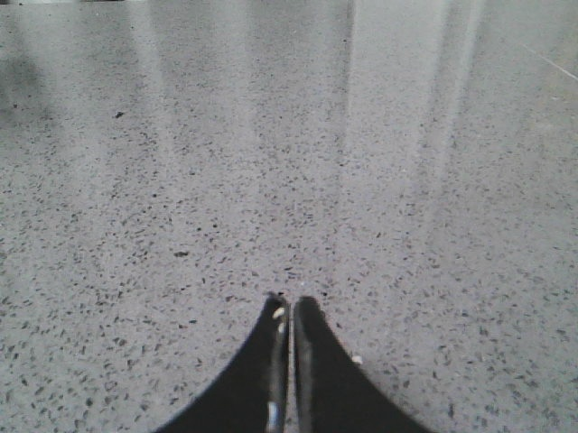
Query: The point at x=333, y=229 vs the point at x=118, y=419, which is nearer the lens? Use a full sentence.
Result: In this photo, of the point at x=333, y=229 and the point at x=118, y=419, the one closer to the camera is the point at x=118, y=419.
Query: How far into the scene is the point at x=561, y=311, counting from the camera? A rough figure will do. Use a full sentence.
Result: In this image, the depth of the point at x=561, y=311 is roughly 7 in.
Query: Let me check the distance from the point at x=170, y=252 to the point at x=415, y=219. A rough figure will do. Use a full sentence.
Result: The point at x=170, y=252 and the point at x=415, y=219 are 5 in apart.
